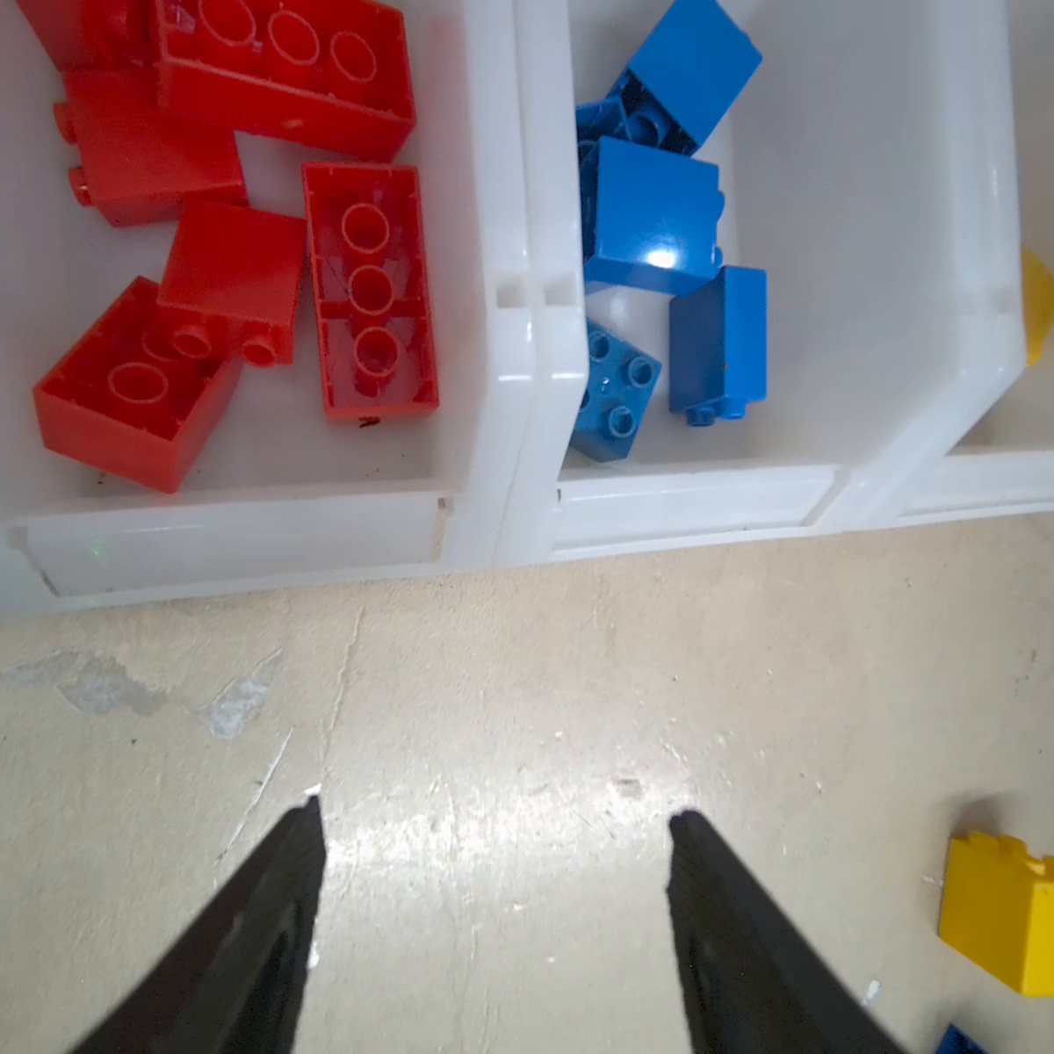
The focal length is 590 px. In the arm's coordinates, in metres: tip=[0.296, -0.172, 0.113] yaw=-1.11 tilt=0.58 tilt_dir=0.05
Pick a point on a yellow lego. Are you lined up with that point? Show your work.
Yellow lego: at (1015, 902)
Spot straight below the gripper: (417, 702)
Offset right in the image: about 0.219 m
Offset up in the image: about -0.079 m
Image right, in the arm's axes = (cos(yaw), sin(yaw)) = (cos(-1.11), sin(-1.11)) = (0.445, -0.896)
Image up, in the arm's axes = (-sin(yaw), cos(yaw)) = (0.896, 0.445)
Move = offset right * image right + offset up * image up = 0.219 * (0.445, -0.896) + (-0.079) * (0.896, 0.445) = (0.027, -0.231) m
New position = tip + move = (0.296, -0.172) + (0.027, -0.231) = (0.323, -0.403) m
Distance to move = sqrt(0.027^2 + (-0.231)^2) = 0.233 m
Lined up (within 0.02 m)? 0.233 >= 0.02, so no
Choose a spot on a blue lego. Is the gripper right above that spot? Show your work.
Blue lego: at (717, 320)
Spot straight below the gripper: (417, 702)
Offset right in the image: about 0.090 m
Offset up in the image: about 0.112 m
Image right, in the arm's axes = (cos(yaw), sin(yaw)) = (cos(-1.11), sin(-1.11)) = (0.445, -0.896)
Image up, in the arm's axes = (-sin(yaw), cos(yaw)) = (0.896, 0.445)
Move = offset right * image right + offset up * image up = 0.090 * (0.445, -0.896) + 0.112 * (0.896, 0.445) = (0.140, -0.031) m
New position = tip + move = (0.296, -0.172) + (0.140, -0.031) = (0.436, -0.203) m
Distance to move = sqrt(0.140^2 + (-0.031)^2) = 0.143 m
Lined up (within 0.02 m)? 0.143 >= 0.02, so no
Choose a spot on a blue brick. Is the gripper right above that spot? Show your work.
Blue brick: at (659, 203)
Spot straight below the gripper: (417, 702)
Offset right in the image: about 0.062 m
Offset up in the image: about 0.137 m
Image right, in the arm's axes = (cos(yaw), sin(yaw)) = (cos(-1.11), sin(-1.11)) = (0.445, -0.896)
Image up, in the arm's axes = (-sin(yaw), cos(yaw)) = (0.896, 0.445)
Move = offset right * image right + offset up * image up = 0.062 * (0.445, -0.896) + 0.137 * (0.896, 0.445) = (0.150, 0.005) m
New position = tip + move = (0.296, -0.172) + (0.150, 0.005) = (0.446, -0.167) m
Distance to move = sqrt(0.150^2 + 0.005^2) = 0.150 m
Lined up (within 0.02 m)? 0.150 >= 0.02, so no
